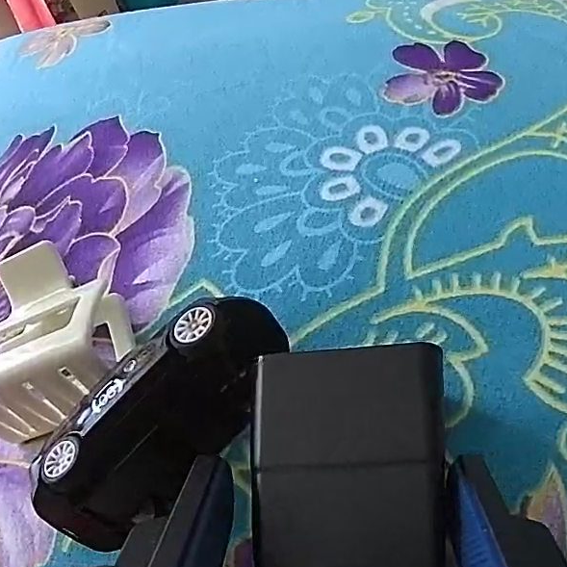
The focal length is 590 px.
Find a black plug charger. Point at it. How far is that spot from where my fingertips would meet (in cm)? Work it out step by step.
Where the fingertips would meet: pixel (338, 481), depth ≈ 12.9 cm
Black plug charger: pixel (348, 502), depth ≈ 10.8 cm
Forward = object depth − fingertip depth = 10.8 − 12.9 = -2.1 cm
Right of the fingertips ≈ 0.2 cm
Down from the fingertips ≈ -0.2 cm
Distance = √(forward² + right² + down²) = √((-2.1)² + 0.2² + (-0.2)²) = 2.1 cm
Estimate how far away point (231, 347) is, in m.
0.131
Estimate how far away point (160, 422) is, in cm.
12.8
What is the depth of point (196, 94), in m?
0.235
